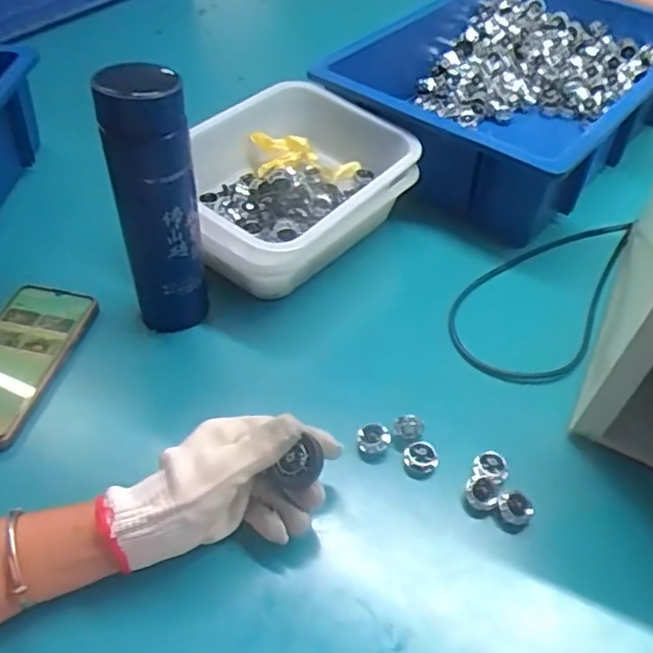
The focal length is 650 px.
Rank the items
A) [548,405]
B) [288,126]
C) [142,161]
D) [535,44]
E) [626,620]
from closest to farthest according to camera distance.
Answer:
[626,620], [142,161], [548,405], [288,126], [535,44]

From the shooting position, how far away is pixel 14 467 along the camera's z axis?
0.534 meters

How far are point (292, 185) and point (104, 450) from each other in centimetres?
33.1

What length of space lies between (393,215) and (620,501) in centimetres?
38.0

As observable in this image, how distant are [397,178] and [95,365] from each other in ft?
1.143

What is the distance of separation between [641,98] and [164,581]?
686mm

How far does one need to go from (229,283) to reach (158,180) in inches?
6.69

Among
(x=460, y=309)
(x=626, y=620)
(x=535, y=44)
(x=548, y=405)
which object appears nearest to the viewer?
(x=626, y=620)

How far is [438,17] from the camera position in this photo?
0.988m

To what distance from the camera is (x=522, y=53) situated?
957mm

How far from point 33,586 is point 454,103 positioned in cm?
77.8

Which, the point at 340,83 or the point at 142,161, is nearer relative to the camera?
the point at 142,161

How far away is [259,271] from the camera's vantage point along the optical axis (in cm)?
60.2

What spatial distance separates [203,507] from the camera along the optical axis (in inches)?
16.59

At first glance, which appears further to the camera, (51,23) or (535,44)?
(51,23)

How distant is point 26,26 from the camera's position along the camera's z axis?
1.185m

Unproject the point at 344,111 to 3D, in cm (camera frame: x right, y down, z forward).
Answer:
(2.1, -24.5, 74.5)

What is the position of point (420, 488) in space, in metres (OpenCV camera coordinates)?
(0.073, 0.126, 0.506)

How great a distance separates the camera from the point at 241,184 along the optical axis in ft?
2.288

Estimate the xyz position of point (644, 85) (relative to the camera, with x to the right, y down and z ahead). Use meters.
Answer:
(0.363, -0.275, 0.745)

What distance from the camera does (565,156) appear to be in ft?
2.172

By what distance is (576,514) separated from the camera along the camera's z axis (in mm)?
491

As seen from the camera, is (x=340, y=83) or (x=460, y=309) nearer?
(x=460, y=309)
